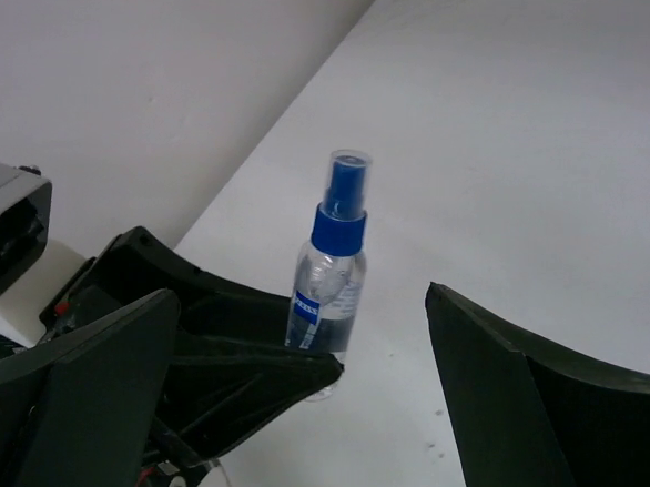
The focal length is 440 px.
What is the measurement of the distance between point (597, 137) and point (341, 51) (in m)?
0.464

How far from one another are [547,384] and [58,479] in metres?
0.089

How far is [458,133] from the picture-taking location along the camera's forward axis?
0.503m

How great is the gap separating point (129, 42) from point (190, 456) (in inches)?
24.01

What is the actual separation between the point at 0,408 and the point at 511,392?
0.290 ft

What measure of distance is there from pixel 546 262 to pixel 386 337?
0.160 metres

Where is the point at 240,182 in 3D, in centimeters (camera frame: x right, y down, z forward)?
(-14.1, -10.1, 72.3)

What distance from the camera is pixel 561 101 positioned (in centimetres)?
44.5

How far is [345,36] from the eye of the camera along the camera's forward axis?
78.4 centimetres

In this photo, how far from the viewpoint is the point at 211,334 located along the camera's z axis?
23.7cm

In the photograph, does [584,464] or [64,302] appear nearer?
[584,464]

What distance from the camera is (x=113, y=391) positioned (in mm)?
102

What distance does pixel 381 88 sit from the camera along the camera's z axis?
62.7cm

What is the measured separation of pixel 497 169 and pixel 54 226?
63.3 cm

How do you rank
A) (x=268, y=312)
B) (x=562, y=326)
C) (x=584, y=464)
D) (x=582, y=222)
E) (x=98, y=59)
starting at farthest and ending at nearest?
1. (x=98, y=59)
2. (x=582, y=222)
3. (x=562, y=326)
4. (x=268, y=312)
5. (x=584, y=464)

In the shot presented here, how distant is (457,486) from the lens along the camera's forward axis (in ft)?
1.101

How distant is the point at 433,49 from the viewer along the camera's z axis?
60.3cm

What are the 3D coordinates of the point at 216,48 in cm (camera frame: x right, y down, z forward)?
(-17.2, -31.0, 68.6)

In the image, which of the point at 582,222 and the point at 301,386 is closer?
the point at 301,386

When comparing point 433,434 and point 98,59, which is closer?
point 433,434

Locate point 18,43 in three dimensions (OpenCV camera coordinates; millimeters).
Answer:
(-398, -259, 552)

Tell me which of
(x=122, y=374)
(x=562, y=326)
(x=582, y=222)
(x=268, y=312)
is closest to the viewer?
(x=122, y=374)

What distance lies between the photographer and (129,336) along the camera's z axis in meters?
0.110
